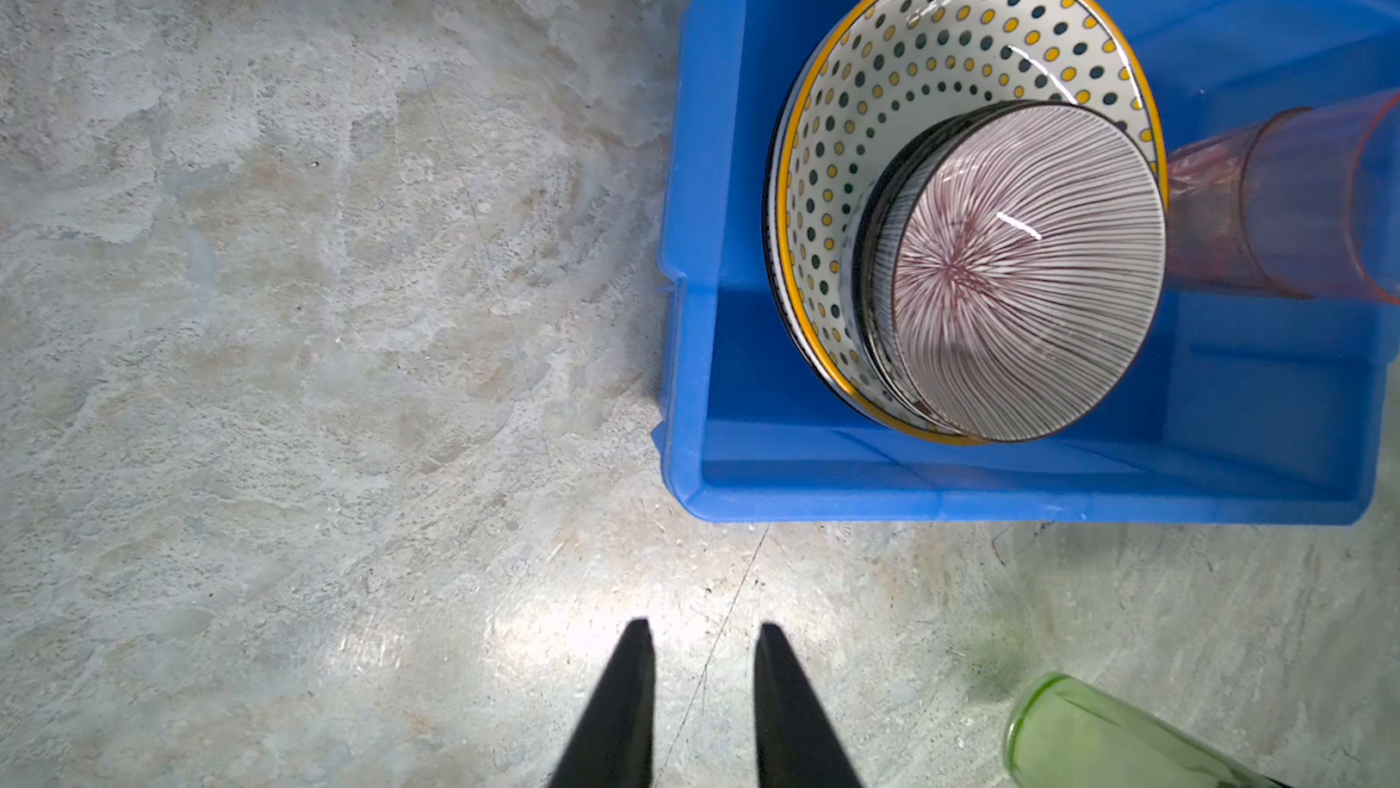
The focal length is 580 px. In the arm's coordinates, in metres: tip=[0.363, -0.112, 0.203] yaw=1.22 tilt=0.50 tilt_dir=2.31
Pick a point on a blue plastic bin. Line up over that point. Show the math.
Blue plastic bin: at (1003, 500)
Going straight down, the gripper lands at: (596, 417)
Error right in the image ≈ 0.150 m
Error up in the image ≈ -0.022 m
Image right, in the arm's axes = (cos(yaw), sin(yaw)) = (cos(1.22), sin(1.22)) = (0.344, 0.939)
Image up, in the arm's axes = (-sin(yaw), cos(yaw)) = (-0.939, 0.344)
Move = error right * image right + error up * image up = 0.150 * (0.344, 0.939) + (-0.022) * (-0.939, 0.344) = (0.072, 0.133) m
Target = tip + move = (0.363, -0.112) + (0.072, 0.133) = (0.435, 0.021) m
Length of the move = sqrt(0.072^2 + 0.133^2) = 0.151 m
Lined up before the move (within 0.02 m)? 0.151 >= 0.02, so no
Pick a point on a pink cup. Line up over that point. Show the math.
Pink cup: at (1334, 203)
Going straight down, the gripper lands at: (596, 417)
Error right in the image ≈ 0.283 m
Error up in the image ≈ 0.088 m
Image right, in the arm's axes = (cos(yaw), sin(yaw)) = (cos(1.22), sin(1.22)) = (0.344, 0.939)
Image up, in the arm's axes = (-sin(yaw), cos(yaw)) = (-0.939, 0.344)
Move = error right * image right + error up * image up = 0.283 * (0.344, 0.939) + 0.088 * (-0.939, 0.344) = (0.015, 0.296) m
Target = tip + move = (0.363, -0.112) + (0.015, 0.296) = (0.378, 0.184) m
Length of the move = sqrt(0.015^2 + 0.296^2) = 0.296 m
Lined up before the move (within 0.02 m)? 0.296 >= 0.02, so no
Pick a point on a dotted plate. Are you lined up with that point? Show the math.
Dotted plate: at (943, 44)
Going straight down, the gripper lands at: (596, 417)
Error right in the image ≈ 0.161 m
Error up in the image ≈ 0.165 m
Image right, in the arm's axes = (cos(yaw), sin(yaw)) = (cos(1.22), sin(1.22)) = (0.344, 0.939)
Image up, in the arm's axes = (-sin(yaw), cos(yaw)) = (-0.939, 0.344)
Move = error right * image right + error up * image up = 0.161 * (0.344, 0.939) + 0.165 * (-0.939, 0.344) = (-0.100, 0.208) m
Target = tip + move = (0.363, -0.112) + (-0.100, 0.208) = (0.263, 0.096) m
Length of the move = sqrt((-0.100)^2 + 0.208^2) = 0.231 m
Lined up (within 0.02 m)? 0.231 >= 0.02, so no
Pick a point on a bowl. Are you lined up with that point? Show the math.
Bowl: at (1025, 268)
Going straight down, the gripper lands at: (596, 417)
Error right in the image ≈ 0.173 m
Error up in the image ≈ 0.065 m
Image right, in the arm's axes = (cos(yaw), sin(yaw)) = (cos(1.22), sin(1.22)) = (0.344, 0.939)
Image up, in the arm's axes = (-sin(yaw), cos(yaw)) = (-0.939, 0.344)
Move = error right * image right + error up * image up = 0.173 * (0.344, 0.939) + 0.065 * (-0.939, 0.344) = (-0.002, 0.185) m
Target = tip + move = (0.363, -0.112) + (-0.002, 0.185) = (0.361, 0.073) m
Length of the move = sqrt((-0.002)^2 + 0.185^2) = 0.185 m
Lined up (within 0.02 m)? 0.185 >= 0.02, so no
